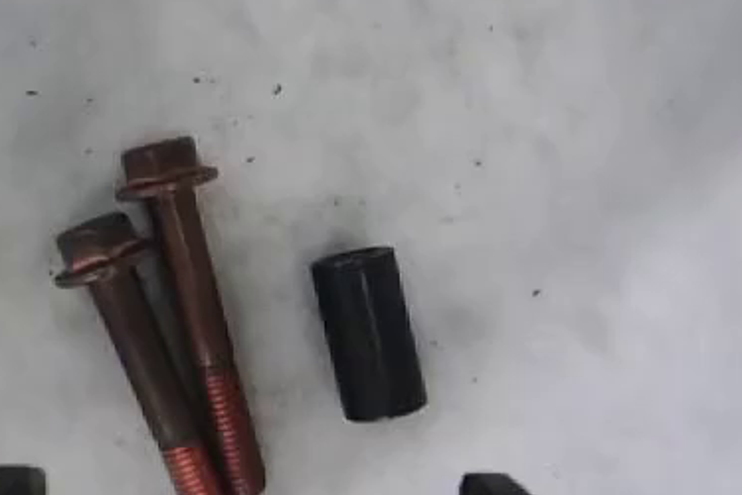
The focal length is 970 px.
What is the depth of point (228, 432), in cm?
19.9
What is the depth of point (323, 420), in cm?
21.1
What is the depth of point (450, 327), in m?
0.218
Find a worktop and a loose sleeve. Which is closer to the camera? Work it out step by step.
Worktop: at (596, 84), depth ≈ 22.7 cm
Loose sleeve: at (369, 335), depth ≈ 19.9 cm
Comparison: 19.9 < 22.7
Closer: loose sleeve
